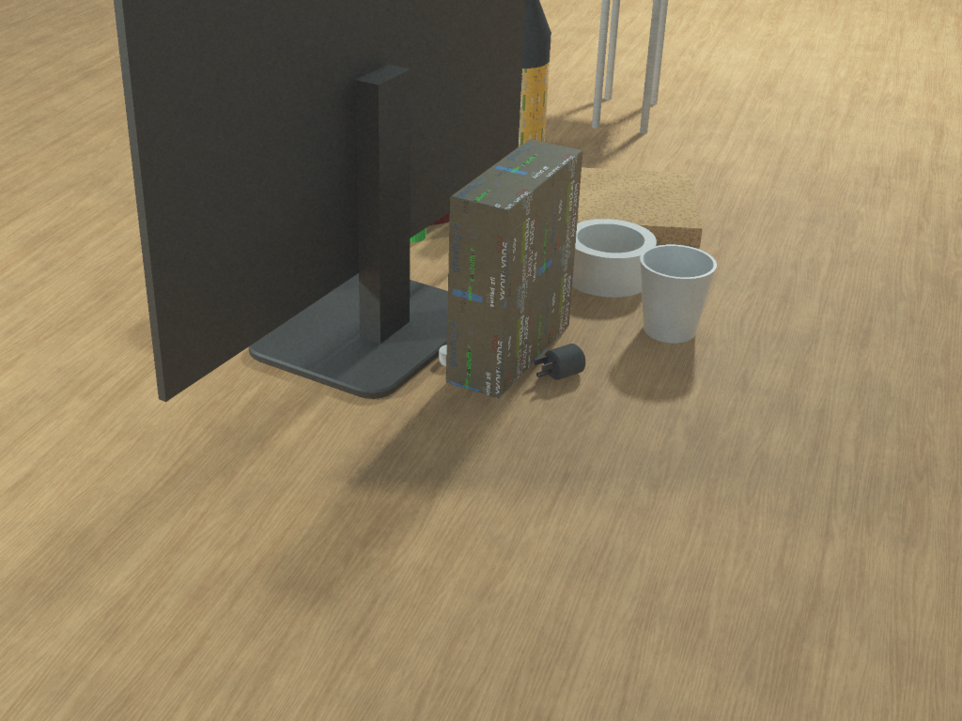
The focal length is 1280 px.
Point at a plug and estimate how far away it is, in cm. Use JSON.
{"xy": [562, 361], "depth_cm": 124.8}
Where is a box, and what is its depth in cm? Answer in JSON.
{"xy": [643, 202], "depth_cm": 158.6}
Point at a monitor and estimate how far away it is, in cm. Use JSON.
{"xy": [307, 174], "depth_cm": 114.4}
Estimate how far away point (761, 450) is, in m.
1.172
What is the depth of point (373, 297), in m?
1.271
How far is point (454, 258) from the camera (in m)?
1.181
